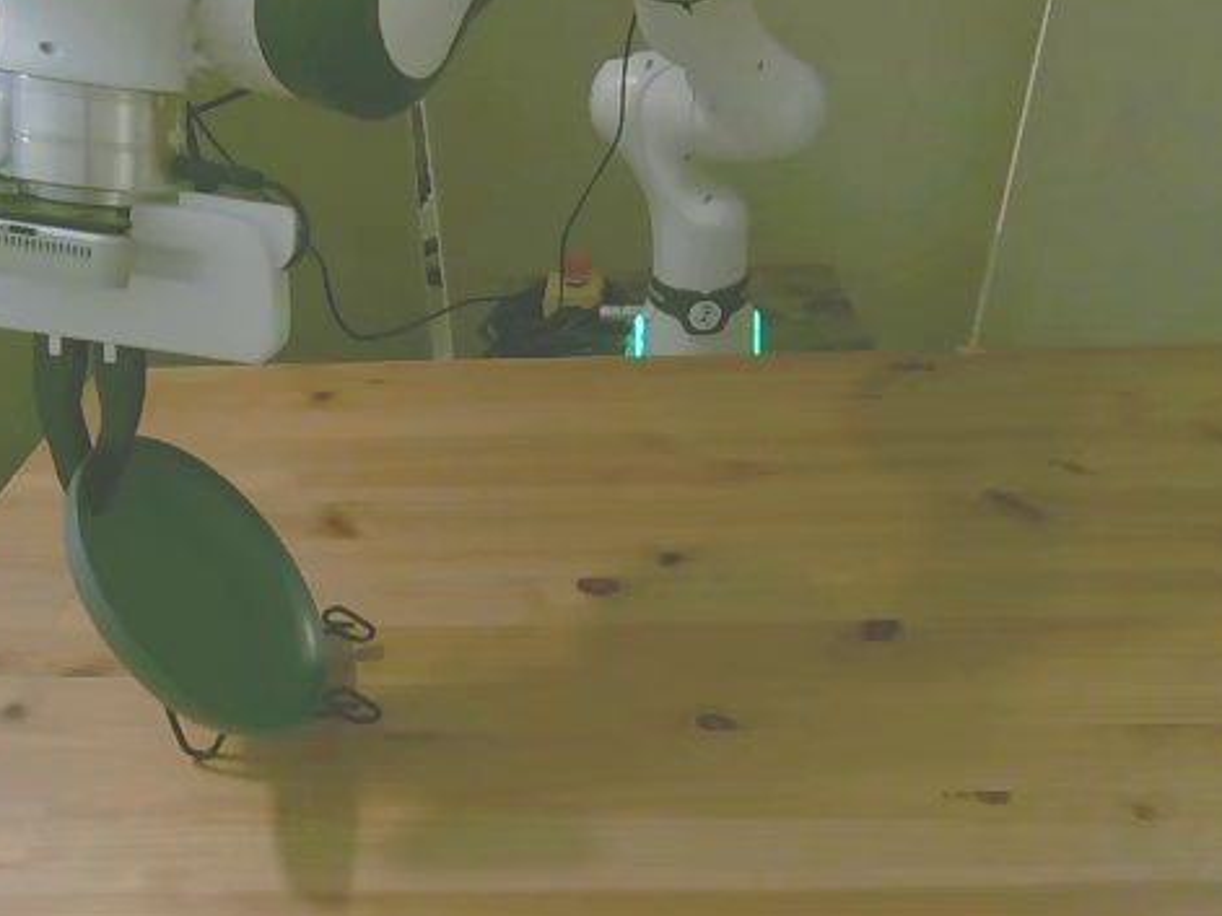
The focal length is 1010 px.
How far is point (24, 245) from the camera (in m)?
0.49
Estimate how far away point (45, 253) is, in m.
0.49
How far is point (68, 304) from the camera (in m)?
0.50
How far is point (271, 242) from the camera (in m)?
0.49
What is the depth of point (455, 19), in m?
0.49
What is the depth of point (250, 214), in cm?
48.5
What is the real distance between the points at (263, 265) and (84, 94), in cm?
10.5
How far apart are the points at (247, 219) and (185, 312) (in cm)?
5.7
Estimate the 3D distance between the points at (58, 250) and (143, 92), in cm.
9.1
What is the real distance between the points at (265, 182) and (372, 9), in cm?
9.9
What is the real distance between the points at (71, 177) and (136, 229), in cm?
4.0
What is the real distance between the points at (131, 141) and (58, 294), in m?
0.09
